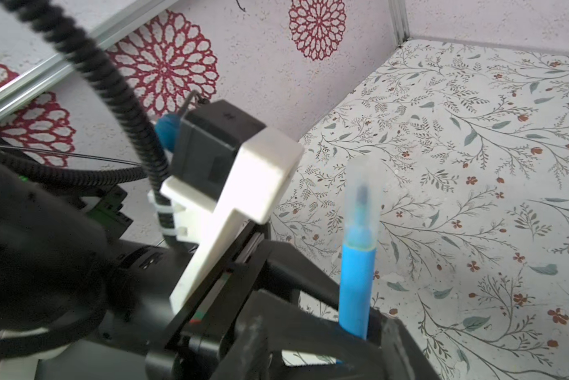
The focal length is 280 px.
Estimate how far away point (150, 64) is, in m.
0.535
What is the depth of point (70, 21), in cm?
8.9
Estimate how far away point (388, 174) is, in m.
0.524
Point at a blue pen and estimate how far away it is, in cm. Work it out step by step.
Location: (365, 215)
Opposite edges: (343, 246), (376, 248)
Size in the image = √((376 − 343)² + (248 − 246)²) = 33 px
True size ≈ 1.4 cm
Depth = focal length × true size / size in the image = 280 × 1.4 / 33 = 11.9 cm
